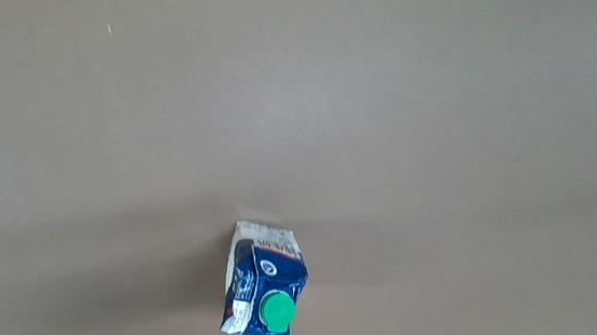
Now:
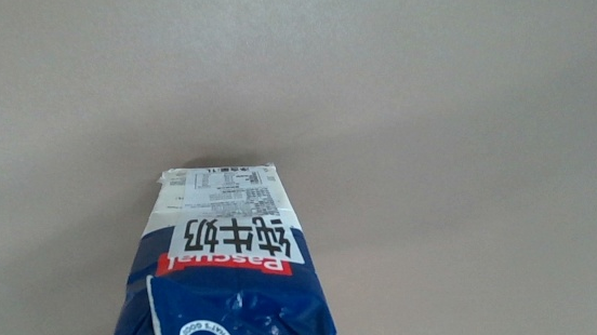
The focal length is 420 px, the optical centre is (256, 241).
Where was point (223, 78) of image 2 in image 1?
[278, 182]
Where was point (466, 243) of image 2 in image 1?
[391, 294]
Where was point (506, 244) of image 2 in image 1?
[413, 299]
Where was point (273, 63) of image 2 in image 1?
[303, 180]
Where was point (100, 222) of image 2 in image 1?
[197, 239]
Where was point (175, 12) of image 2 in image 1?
[263, 149]
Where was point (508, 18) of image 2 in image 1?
[421, 182]
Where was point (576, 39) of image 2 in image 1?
[454, 199]
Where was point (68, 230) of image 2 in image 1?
[180, 241]
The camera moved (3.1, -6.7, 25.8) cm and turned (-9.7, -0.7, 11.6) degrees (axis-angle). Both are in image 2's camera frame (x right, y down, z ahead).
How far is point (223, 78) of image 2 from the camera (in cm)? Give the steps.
Match in image 1: (278, 182)
Lens distortion: small
Corrected for the turn = (278, 182) rotated by (9.7, 0.7, -11.6) degrees = (264, 103)
Parallax in x = 264 - 223 = 41 px
Pixels from centre = 264 - 256 = 8 px
Depth = (focal length · move right - pixels from centre · move ahead) / parallax = (420 · 3.1 - 8 · 25.8) / 41 = (1302 - 206.4) / 41 = 1095.6 / 41 = 26.7 cm
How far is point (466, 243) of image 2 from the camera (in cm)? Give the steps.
Match in image 1: (391, 294)
Lens distortion: small
Corrected for the turn = (391, 294) rotated by (9.7, 0.7, -11.6) degrees = (397, 194)
Parallax in x = 397 - 466 = -69 px
Pixels from centre = 397 - 256 = 141 px
Depth = (focal length · move right - pixels from centre · move ahead) / parallax = (420 · 3.1 - 141 · 25.8) / (-69) = (1302 - 3637.8) / (-69) = -2335.8 / (-69) = 33.9 cm
